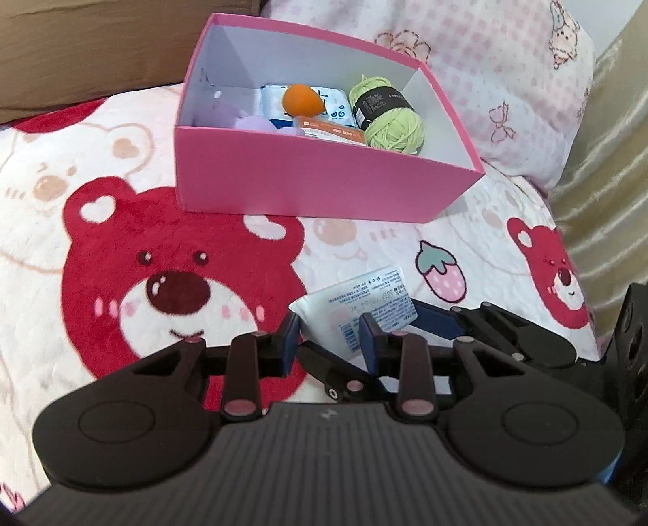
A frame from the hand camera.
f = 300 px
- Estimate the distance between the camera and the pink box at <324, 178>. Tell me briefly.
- The pink box at <324, 178> sits about 24.7 cm away.
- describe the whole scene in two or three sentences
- A black gripper is at a small white packet with printed text, over a bedspread decorated with bears and strawberries. Behind it is an open pink box holding yarn, an orange round item, something purple and a few packets. A brown cushion and a pink and white patterned pillow are at the back.
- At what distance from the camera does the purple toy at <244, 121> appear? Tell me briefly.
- Close to 27.5 cm.
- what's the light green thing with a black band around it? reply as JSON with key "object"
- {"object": "ball of yarn"}
